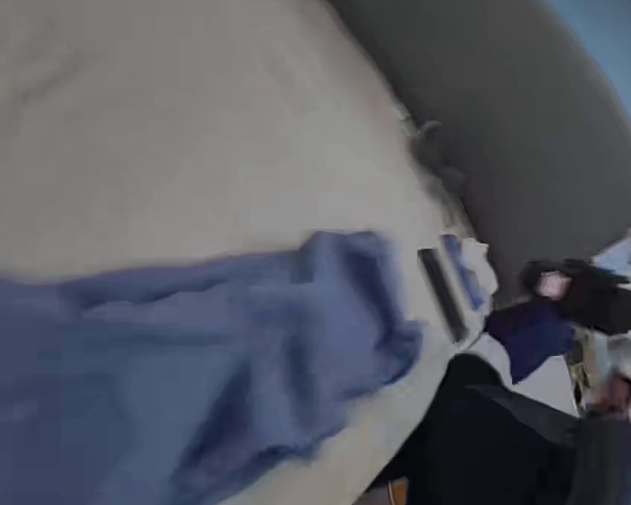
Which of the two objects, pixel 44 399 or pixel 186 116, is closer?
pixel 44 399

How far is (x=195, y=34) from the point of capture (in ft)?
1.537

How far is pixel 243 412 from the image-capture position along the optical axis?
0.266 m

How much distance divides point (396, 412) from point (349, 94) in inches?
24.85

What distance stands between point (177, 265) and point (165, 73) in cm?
21.7

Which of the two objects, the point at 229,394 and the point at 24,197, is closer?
the point at 24,197

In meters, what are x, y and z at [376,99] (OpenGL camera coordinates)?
(0.159, 0.359, -0.977)

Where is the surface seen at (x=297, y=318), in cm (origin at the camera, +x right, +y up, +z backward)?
(-1.4, -5.4, -34.8)

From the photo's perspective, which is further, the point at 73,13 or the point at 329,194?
the point at 329,194

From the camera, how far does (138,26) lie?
1.248ft

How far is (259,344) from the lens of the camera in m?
0.307

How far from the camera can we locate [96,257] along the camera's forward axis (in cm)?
23.6

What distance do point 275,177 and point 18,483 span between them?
373 mm

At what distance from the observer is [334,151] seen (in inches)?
24.17

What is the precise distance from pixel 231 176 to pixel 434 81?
0.834m

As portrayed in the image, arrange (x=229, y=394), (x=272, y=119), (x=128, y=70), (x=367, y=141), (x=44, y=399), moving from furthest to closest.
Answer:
(x=367, y=141), (x=272, y=119), (x=128, y=70), (x=229, y=394), (x=44, y=399)

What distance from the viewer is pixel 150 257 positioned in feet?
0.891

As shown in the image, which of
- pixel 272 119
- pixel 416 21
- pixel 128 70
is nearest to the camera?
pixel 128 70

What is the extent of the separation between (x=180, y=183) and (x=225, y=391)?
170 mm

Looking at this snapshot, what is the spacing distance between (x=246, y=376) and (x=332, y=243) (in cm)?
19.8

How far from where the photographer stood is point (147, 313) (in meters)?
0.245

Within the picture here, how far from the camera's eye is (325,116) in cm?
65.7

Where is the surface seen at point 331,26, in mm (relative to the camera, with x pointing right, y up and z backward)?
(70, 619, -1069)
